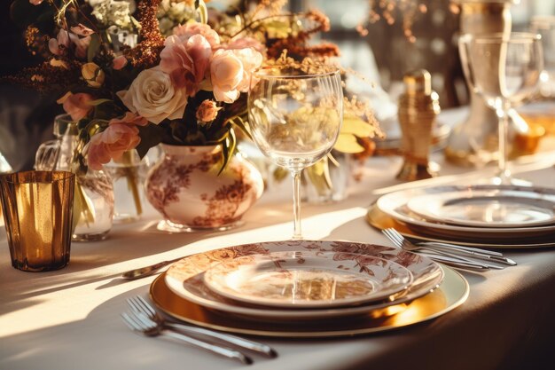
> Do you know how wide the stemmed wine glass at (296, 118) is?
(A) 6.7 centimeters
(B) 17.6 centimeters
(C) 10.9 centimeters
C
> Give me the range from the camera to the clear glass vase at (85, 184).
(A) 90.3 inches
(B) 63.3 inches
B
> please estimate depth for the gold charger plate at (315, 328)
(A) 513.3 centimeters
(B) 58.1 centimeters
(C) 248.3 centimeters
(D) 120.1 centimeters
D
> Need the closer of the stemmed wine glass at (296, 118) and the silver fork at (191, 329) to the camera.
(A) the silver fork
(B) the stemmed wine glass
A
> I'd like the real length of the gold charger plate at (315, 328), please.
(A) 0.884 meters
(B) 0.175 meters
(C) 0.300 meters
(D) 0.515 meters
C
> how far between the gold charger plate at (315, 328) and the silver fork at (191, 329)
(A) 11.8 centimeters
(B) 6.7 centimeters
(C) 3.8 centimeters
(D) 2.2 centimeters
A
